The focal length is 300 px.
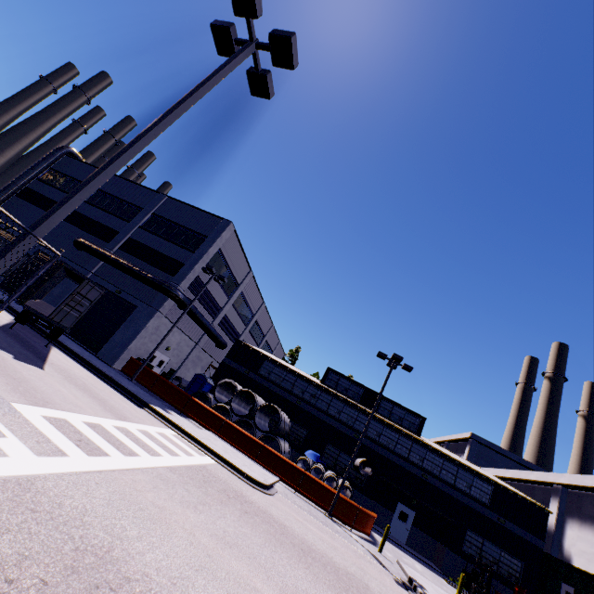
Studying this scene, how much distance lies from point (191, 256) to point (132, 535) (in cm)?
2258

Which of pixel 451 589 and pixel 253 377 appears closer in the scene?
pixel 451 589

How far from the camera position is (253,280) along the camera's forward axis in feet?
118

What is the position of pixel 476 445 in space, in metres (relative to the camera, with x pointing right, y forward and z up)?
(26.00, 43.00, -21.43)

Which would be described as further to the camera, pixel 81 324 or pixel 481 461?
pixel 481 461

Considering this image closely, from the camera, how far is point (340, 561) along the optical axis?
10.6 meters

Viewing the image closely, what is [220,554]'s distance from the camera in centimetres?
624

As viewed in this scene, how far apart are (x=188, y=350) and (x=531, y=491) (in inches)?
1383

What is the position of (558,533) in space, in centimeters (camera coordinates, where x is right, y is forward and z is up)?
(1993, 2266, -1802)

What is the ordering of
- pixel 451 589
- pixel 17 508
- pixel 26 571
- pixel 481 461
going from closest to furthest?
pixel 26 571 < pixel 17 508 < pixel 451 589 < pixel 481 461

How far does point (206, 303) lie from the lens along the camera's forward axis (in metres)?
29.1

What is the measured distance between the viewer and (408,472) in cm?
2492

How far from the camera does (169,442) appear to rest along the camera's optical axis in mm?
12188

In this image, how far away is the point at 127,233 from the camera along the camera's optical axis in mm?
27375

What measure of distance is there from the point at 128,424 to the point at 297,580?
7.73 meters

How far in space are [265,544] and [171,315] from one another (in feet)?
66.4

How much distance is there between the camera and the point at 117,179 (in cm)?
3145

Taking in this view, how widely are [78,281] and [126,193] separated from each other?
45.8 feet

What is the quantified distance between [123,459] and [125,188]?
3047cm

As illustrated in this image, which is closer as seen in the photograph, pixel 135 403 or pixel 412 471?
pixel 135 403

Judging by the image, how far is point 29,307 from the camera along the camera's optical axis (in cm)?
1258

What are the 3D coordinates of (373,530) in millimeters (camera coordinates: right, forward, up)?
(5676, 22016, -17303)

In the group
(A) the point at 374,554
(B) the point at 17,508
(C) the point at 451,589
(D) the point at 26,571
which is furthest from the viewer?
(C) the point at 451,589
